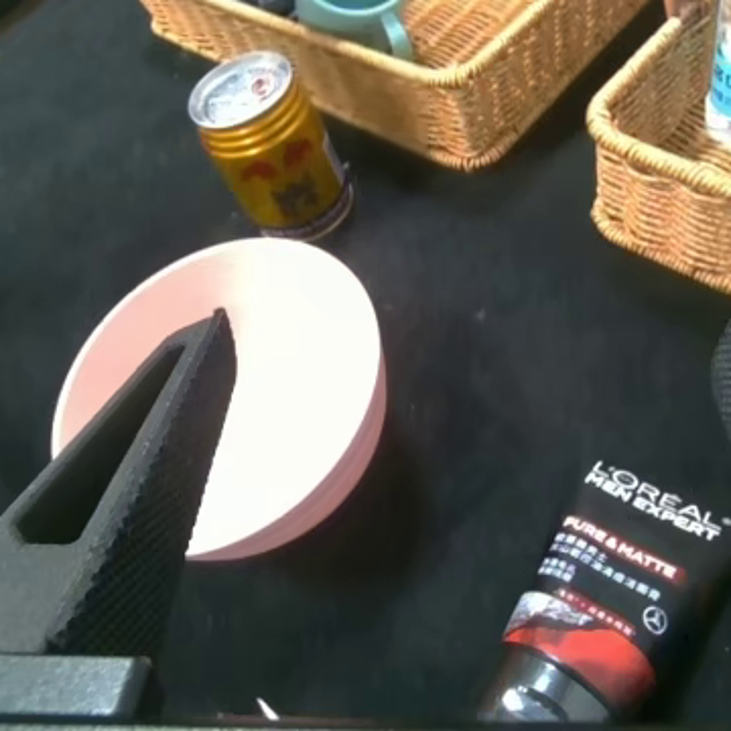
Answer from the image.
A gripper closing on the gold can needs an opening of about 6.2 centimetres.
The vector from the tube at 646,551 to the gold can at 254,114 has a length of 27.8 centimetres.
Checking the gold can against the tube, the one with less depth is the tube.
